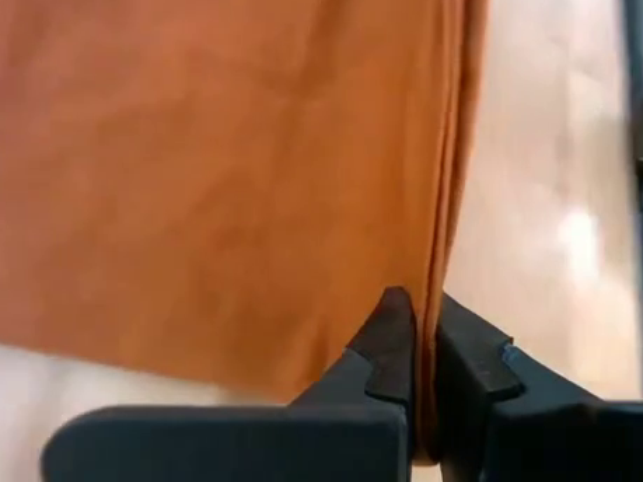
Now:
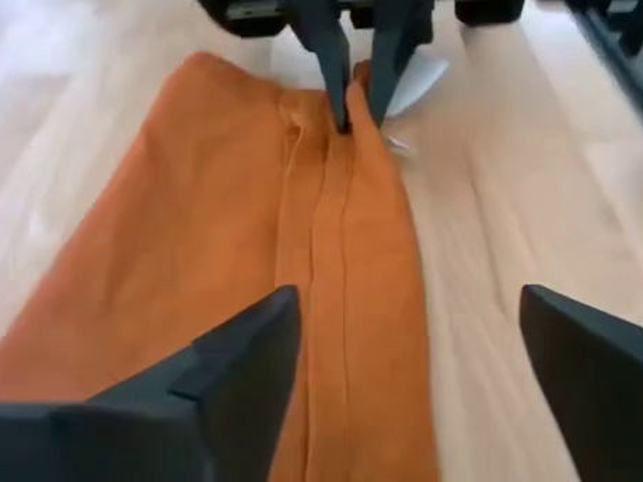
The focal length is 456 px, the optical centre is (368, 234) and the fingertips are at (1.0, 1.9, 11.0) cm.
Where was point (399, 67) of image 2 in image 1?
out of view
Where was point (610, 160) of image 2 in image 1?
[583, 94]
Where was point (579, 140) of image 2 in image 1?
[570, 63]
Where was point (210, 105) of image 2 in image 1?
out of view
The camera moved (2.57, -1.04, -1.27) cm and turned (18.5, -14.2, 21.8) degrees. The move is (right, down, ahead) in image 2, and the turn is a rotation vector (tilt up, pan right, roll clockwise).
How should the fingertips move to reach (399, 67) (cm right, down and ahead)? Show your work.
Match in image 1: out of view, so can't triangulate
Depth by eye ≈ 26.9 cm
Right of the camera = (x - centre x) × depth / focal length = (399 - 368) × 26.9 / 456 = 1.8 cm
Down from the camera = (y - centre y) × depth / focal length = (67 - 234) × 26.9 / 456 = -9.9 cm
Offset = (right, down, depth) - fingertips = (1.8, -9.9, 26.9) - (1.0, 1.9, 11.0) = (0.8, -11.8, 15.9) cm
If I closed now, would that point be between the fingertips? no
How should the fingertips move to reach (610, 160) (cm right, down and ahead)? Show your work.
Match in image 1: (583, 94)
Lens distortion: small
Without the rotation = (583, 94) rotated by (-18.5, 14.2, -21.8) degrees = (667, 138)
Disparity in x = 667 - 610 = 57 px
Pixels from centre = 667 - 368 = 299 px
Depth = (focal length × move right - pixels from centre × move ahead) / disparity = (456 × 2.57 - 299 × (-1.27)) / 57 = (1171.92 - (-379.73)) / 57 = 1551.65 / 57 = 27.2 cm
Right of the camera ≈ 14.6 cm
Down from the camera ≈ -4.5 cm
Offset = (right, down, depth) - fingertips = (14.6, -4.5, 27.2) - (1.0, 1.9, 11.0) = (13.6, -6.4, 16.2) cm
If I closed now, would that point be between the fingertips? no
